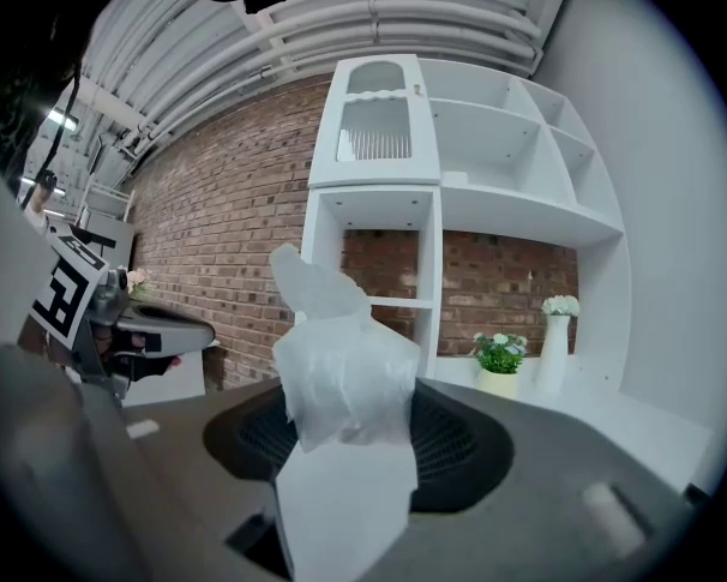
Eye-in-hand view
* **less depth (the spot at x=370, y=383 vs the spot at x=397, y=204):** The spot at x=370, y=383
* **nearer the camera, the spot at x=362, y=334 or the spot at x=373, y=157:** The spot at x=362, y=334
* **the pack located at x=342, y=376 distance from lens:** 0.071 metres
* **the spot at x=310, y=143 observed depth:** 0.725 metres
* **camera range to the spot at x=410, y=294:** 0.634 metres
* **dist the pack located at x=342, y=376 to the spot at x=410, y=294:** 0.591 metres
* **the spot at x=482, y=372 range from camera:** 0.426 metres
